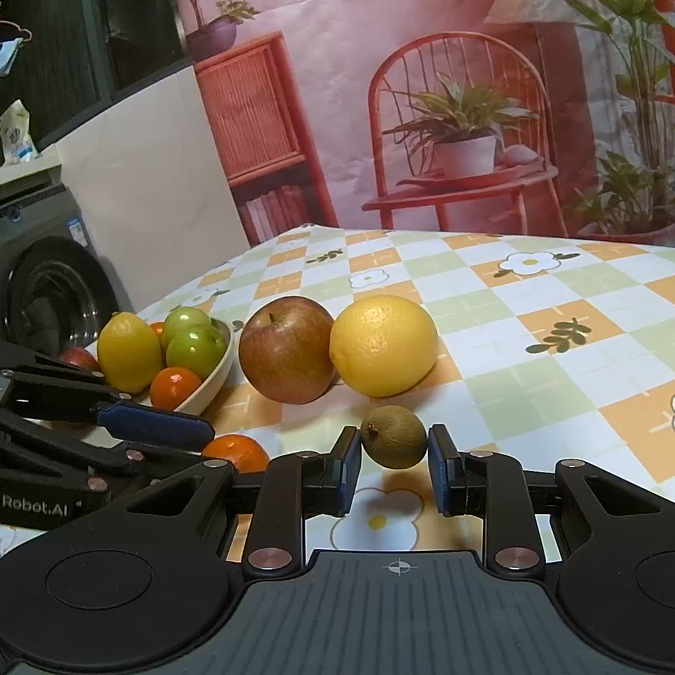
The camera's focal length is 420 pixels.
- Do you think the lemon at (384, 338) is too wide for the gripper fingers if they open to 10 cm? (Y/N)
- N
- Toward the orange at (246, 455): must the washing machine at (37, 288) shift left or right in the frame?
- right
- The dark red apple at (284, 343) stays where it is. Does the small brown kiwi-like fruit at (393, 435) need to be moved left or right to reach it?
- left
